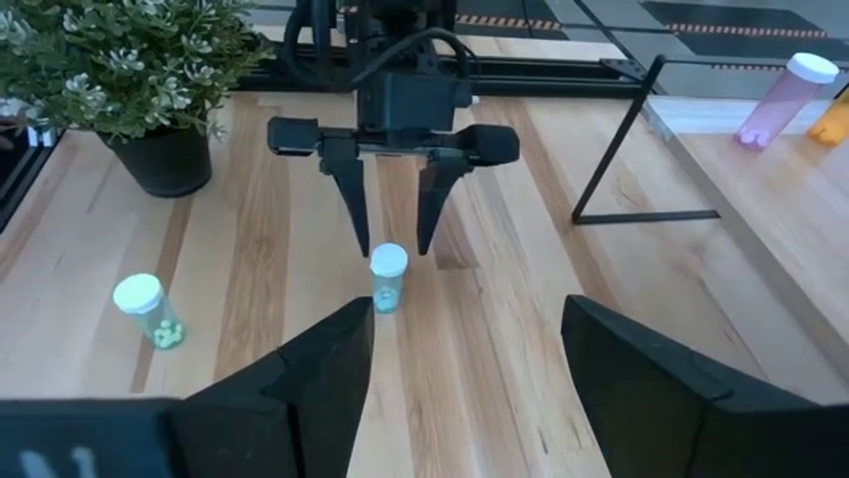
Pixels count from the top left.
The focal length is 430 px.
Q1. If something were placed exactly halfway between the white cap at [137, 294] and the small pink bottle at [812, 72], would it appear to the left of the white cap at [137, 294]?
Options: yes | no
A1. no

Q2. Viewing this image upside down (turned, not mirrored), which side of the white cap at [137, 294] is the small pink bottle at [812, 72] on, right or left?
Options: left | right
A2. left

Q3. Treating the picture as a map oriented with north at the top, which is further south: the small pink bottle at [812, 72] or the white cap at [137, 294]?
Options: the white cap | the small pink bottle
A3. the white cap

